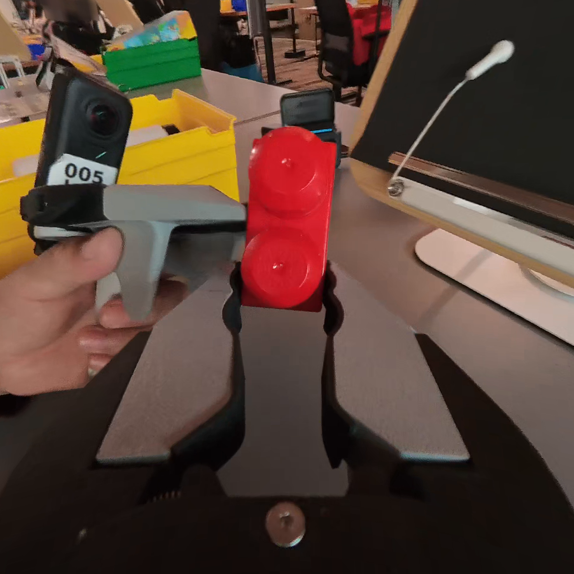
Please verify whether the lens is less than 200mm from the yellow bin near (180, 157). no
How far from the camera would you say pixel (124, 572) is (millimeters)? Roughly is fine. ~43mm
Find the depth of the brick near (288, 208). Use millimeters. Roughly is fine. ~108mm
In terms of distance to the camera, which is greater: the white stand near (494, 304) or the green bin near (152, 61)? the green bin
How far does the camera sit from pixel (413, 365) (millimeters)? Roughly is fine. ~83mm
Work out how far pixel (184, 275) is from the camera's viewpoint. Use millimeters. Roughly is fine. ~196mm
